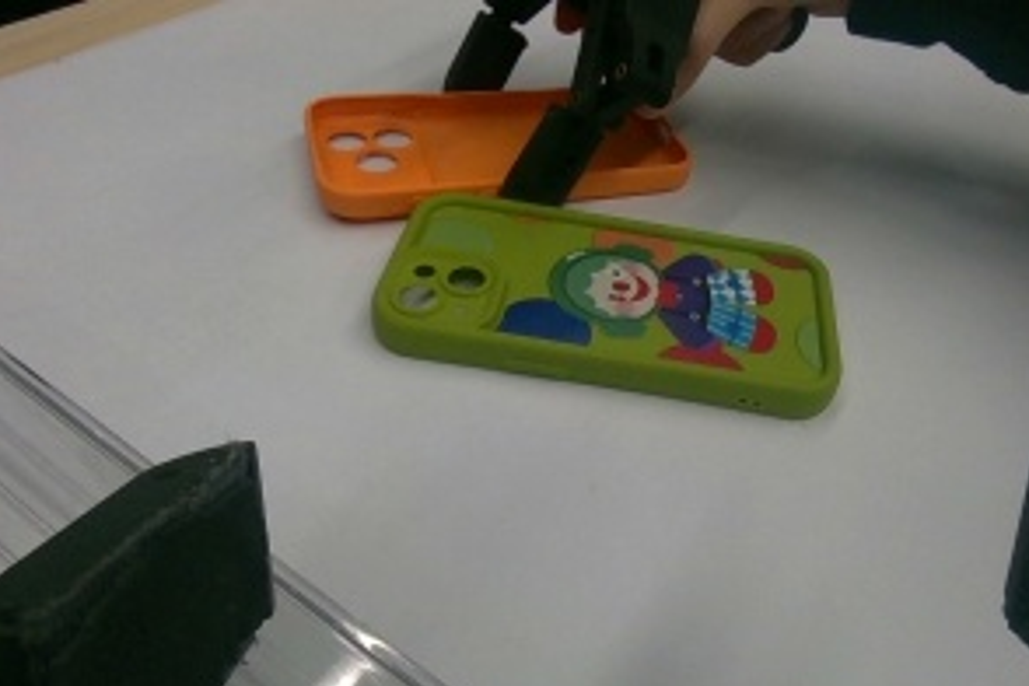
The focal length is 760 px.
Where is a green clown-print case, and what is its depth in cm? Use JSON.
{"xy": [537, 288], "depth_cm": 25.3}
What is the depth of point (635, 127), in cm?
33.6
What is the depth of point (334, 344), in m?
0.244
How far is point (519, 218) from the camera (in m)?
0.277
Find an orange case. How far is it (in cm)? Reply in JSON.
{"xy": [407, 148], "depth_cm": 31.8}
